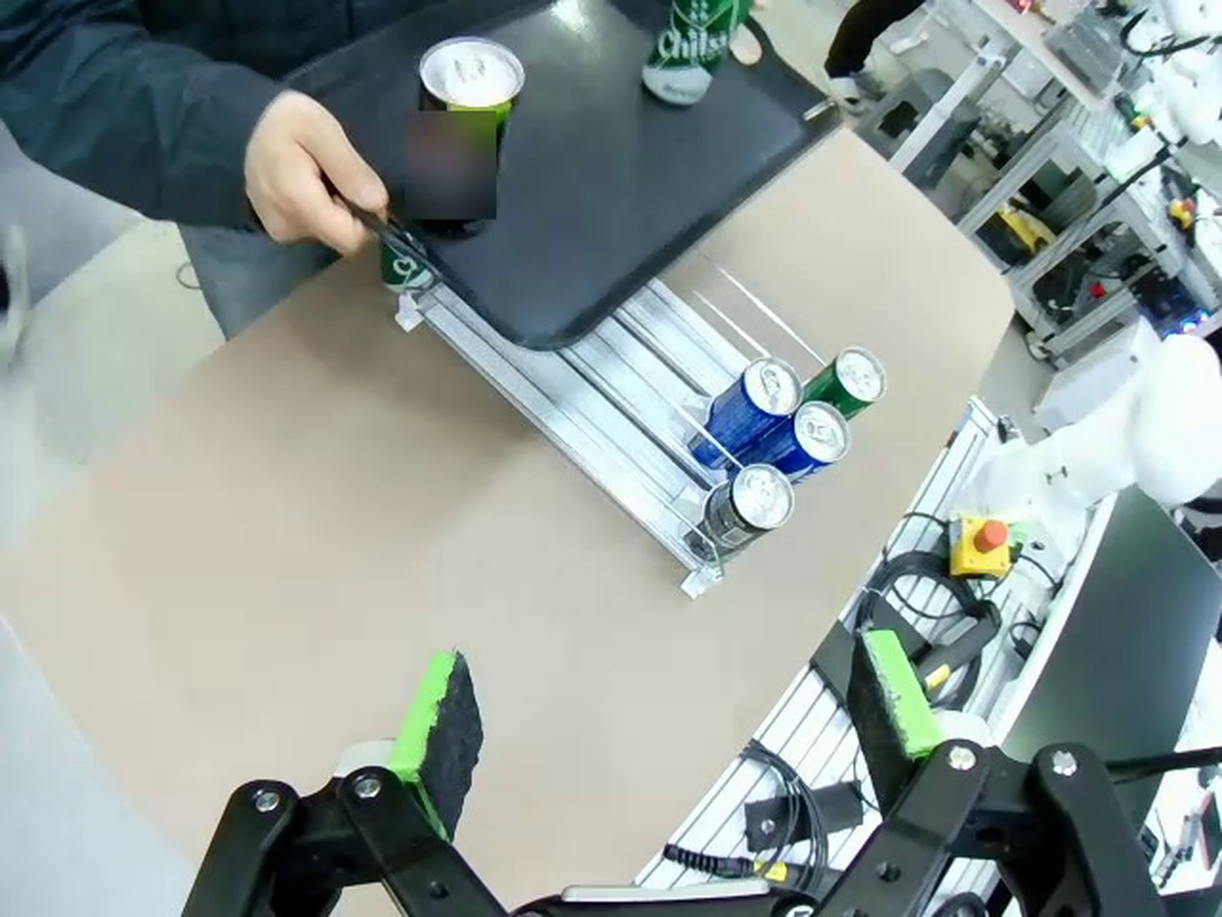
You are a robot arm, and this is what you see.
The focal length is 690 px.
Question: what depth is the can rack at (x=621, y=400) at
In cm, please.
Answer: about 65.1 centimeters

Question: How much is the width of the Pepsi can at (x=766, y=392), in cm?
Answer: about 4.9 centimeters

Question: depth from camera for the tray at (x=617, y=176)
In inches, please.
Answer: about 20.9 inches

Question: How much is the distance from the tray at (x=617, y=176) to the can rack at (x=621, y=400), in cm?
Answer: about 21.1 centimeters

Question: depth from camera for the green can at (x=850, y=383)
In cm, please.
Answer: about 55.9 centimeters

